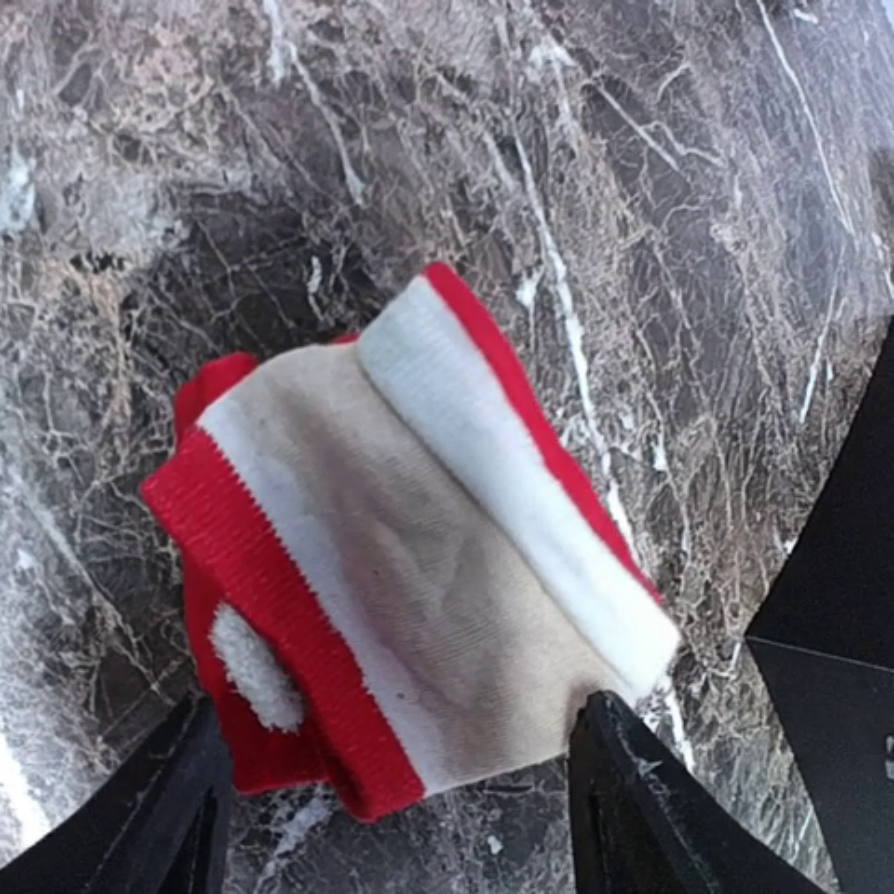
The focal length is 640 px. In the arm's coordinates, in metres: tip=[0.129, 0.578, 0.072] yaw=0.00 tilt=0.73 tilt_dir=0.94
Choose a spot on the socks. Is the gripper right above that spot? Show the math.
Socks: at (377, 541)
Going straight down, the gripper lands at: (391, 764)
Offset right in the image ≈ -0.004 m
Offset up in the image ≈ 0.038 m
Image right, in the arm's axes = (cos(yaw), sin(yaw)) = (cos(0.00), sin(0.00)) = (1.000, 0.000)
Image up, in the arm's axes = (-sin(yaw), cos(yaw)) = (0.000, 1.000)
Move = offset right × image right + offset up × image up = -0.004 × (1.000, 0.000) + 0.038 × (0.000, 1.000) = (-0.004, 0.038) m
New position = tip + move = (0.129, 0.578) + (-0.004, 0.038) = (0.125, 0.616) m
Distance to move = √((-0.004)² + 0.038²) = 0.038 m
Lined up (within 0.02 m)? 0.038 ≥ 0.02, so no
